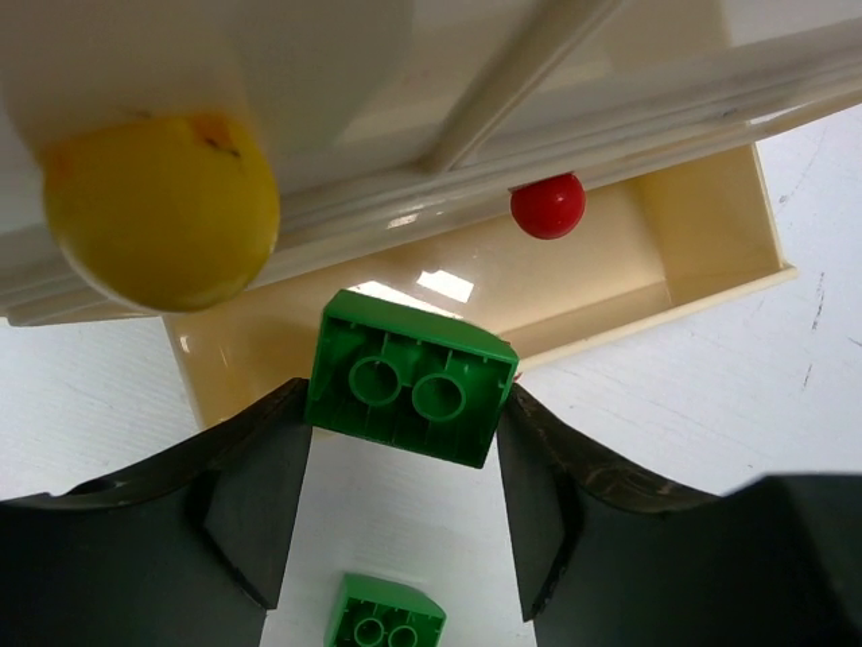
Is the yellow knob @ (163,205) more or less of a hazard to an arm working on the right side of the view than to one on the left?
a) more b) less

b

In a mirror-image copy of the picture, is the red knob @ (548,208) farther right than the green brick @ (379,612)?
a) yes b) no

b

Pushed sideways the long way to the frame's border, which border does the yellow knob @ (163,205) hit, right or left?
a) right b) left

a

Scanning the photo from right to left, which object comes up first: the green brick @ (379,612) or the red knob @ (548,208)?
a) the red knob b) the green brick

a

